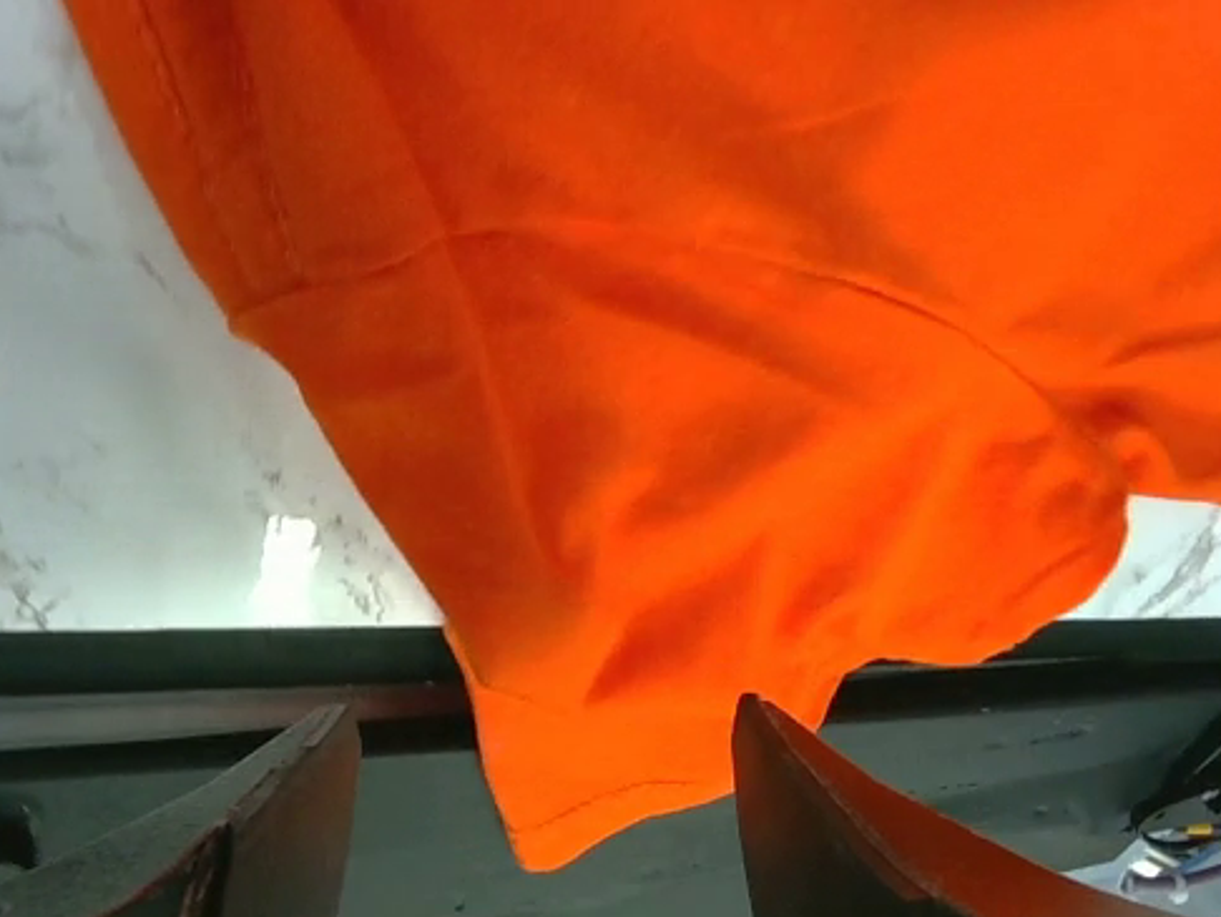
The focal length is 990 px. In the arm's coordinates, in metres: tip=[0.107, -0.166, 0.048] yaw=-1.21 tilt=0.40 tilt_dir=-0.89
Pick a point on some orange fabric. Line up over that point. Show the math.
Orange fabric: pixel (754, 345)
Going straight down, the gripper lands at: (495, 645)
Gap right in the image ≈ 0.053 m
Gap up in the image ≈ 0.035 m
Image right, in the arm's axes = (cos(yaw), sin(yaw)) = (cos(-1.21), sin(-1.21)) = (0.353, -0.936)
Image up, in the arm's axes = (-sin(yaw), cos(yaw)) = (0.936, 0.353)
Move = gap right × image right + gap up × image up = 0.053 × (0.353, -0.936) + 0.035 × (0.936, 0.353) = (0.051, -0.037) m
Goal = tip + move = (0.107, -0.166) + (0.051, -0.037) = (0.158, -0.203) m
Distance to move = √(0.051² + (-0.037)²) = 0.063 m
Lined up already (within 0.02 m)? 0.063 ≥ 0.02, so no
